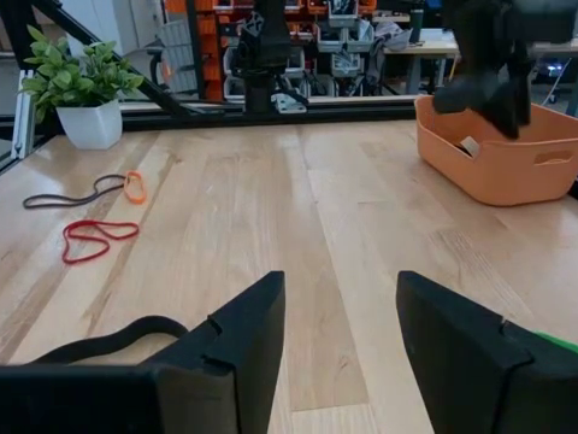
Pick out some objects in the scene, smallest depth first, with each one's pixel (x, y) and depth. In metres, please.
- black rubber band: [78, 350], 0.256 m
- black rubber band: [53, 200], 0.455 m
- potted green plant: [84, 93], 0.541 m
- orange plastic basket: [206, 25], 2.193 m

